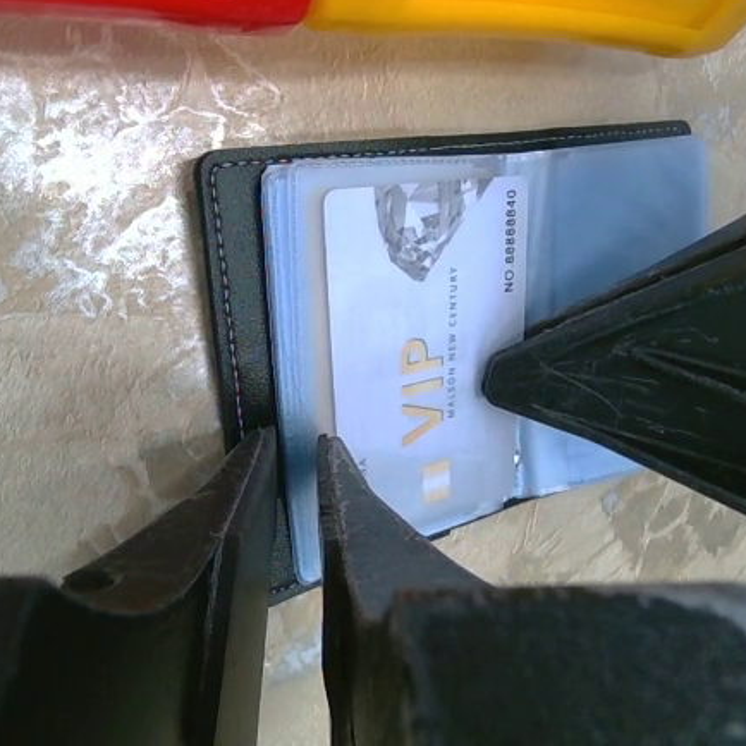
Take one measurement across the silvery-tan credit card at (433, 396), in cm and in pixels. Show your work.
Actual span ≈ 8.8 cm
Endpoints: (424, 182), (440, 529)
Apparent span = √((440 - 424)² + (529 - 182)²) = 347 px
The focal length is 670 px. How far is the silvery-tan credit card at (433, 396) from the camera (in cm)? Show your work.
Depth = focal length × actual span / apparent span = 670 × 8.8 / 347 = 17.0 cm
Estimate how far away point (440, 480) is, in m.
0.172
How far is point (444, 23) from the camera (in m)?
0.124
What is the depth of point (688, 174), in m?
0.201
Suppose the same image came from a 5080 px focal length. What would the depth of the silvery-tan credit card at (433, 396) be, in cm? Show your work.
Depth = focal length × actual span / apparent span = 5080 × 8.8 / 347 = 128.8 cm
